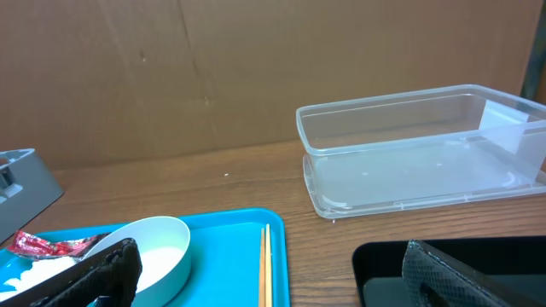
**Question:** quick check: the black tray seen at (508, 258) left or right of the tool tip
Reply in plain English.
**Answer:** With the gripper as reference, the black tray sits to the right.

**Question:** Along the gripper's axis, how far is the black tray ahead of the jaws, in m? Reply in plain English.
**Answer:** Looking down the gripper's axis, the fingertips are behind the black tray by 0.122m.

